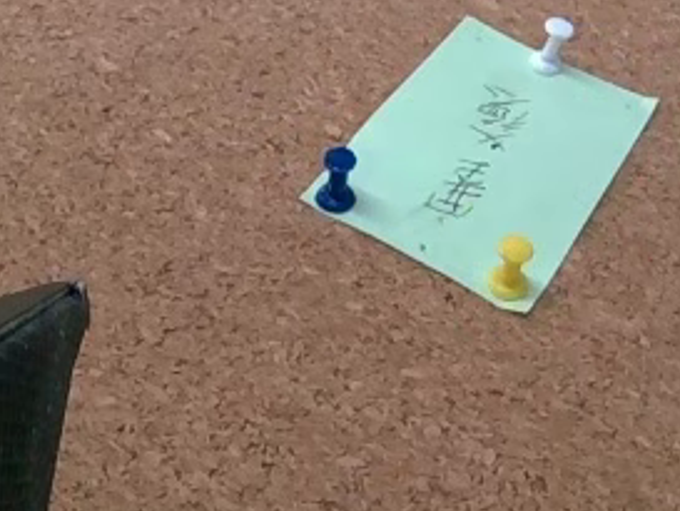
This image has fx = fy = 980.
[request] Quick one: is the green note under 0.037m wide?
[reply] Nope.
